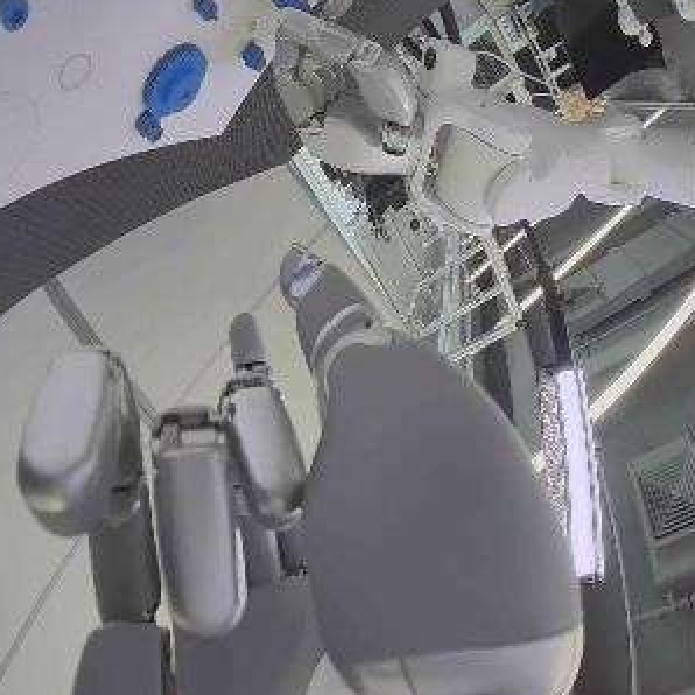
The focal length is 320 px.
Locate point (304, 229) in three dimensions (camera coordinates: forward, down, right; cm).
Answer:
(145.4, -44.9, -20.1)

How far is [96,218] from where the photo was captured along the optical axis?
285mm

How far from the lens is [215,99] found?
30.8 cm

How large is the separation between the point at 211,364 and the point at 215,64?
99.6cm

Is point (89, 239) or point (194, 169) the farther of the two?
point (194, 169)

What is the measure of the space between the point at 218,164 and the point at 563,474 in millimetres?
795

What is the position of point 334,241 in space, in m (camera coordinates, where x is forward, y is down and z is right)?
(1.541, -0.423, -0.062)

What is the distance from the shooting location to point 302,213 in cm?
144.3

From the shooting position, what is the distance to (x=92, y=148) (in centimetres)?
19.9

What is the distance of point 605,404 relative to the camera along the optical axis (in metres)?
1.480

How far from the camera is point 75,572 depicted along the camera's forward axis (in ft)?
2.286

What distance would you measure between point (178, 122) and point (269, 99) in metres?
0.180

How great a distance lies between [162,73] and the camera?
0.641ft

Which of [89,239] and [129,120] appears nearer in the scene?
[129,120]

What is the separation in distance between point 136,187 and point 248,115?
18.6 cm

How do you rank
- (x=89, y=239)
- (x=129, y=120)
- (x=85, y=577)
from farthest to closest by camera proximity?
1. (x=85, y=577)
2. (x=89, y=239)
3. (x=129, y=120)

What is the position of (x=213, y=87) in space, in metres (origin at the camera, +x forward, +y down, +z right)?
(0.286, -0.232, -0.142)

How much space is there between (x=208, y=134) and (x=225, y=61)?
0.380 ft

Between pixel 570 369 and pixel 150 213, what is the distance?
83.4 centimetres

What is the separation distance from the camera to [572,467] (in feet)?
1.722

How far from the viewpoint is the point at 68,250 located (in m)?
0.272

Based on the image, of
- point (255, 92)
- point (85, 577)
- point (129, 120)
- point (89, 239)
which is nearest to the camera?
point (129, 120)
